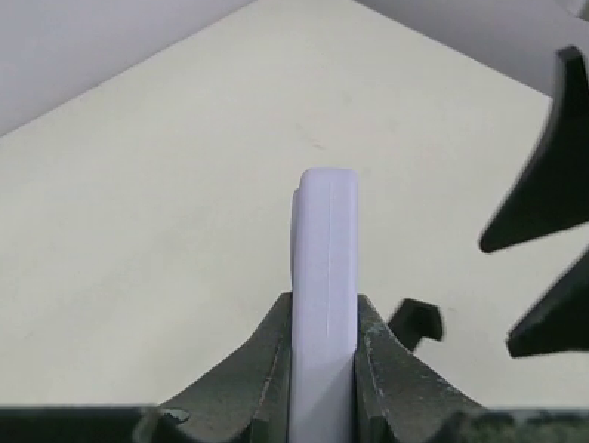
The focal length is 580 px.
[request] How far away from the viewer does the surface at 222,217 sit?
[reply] 24.7 in
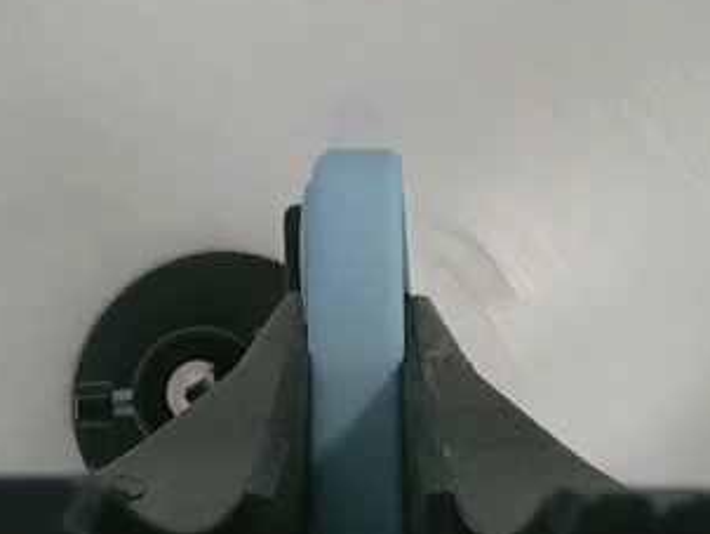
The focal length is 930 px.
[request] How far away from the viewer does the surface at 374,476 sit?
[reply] 4.4 in
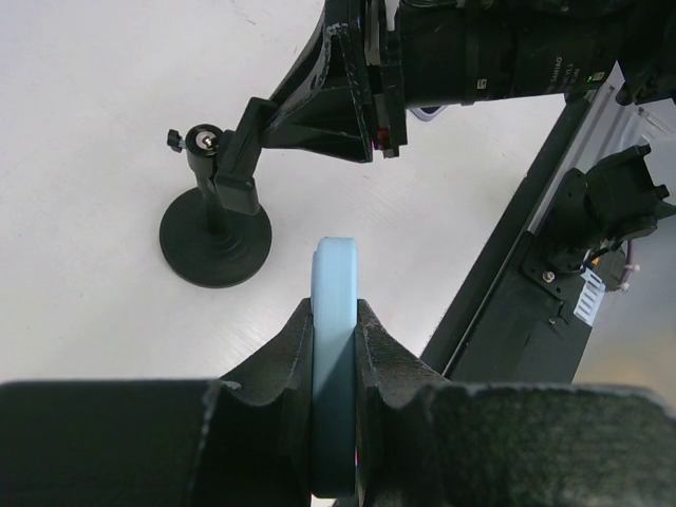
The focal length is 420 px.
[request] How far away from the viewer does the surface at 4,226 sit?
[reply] 15.2 in
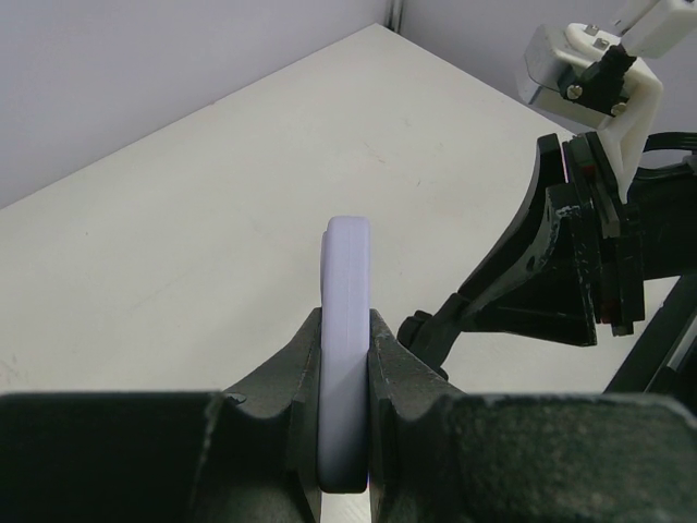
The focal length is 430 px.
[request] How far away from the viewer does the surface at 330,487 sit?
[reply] 3.9 in
